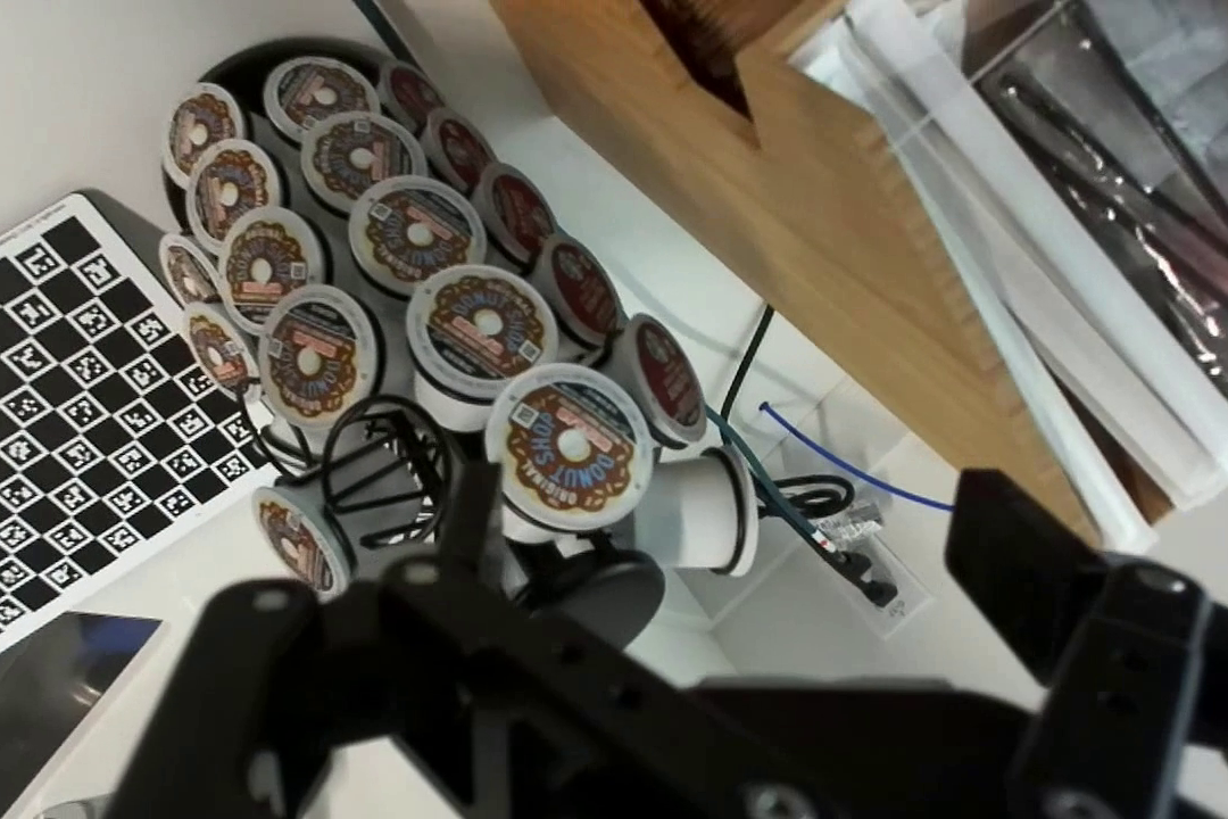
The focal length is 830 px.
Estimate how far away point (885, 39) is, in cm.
24.7
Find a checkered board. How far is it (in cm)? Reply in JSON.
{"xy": [42, 447], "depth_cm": 47.9}
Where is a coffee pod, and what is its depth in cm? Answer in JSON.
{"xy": [482, 331], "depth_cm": 27.2}
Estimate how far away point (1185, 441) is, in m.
0.285
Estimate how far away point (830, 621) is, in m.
0.927
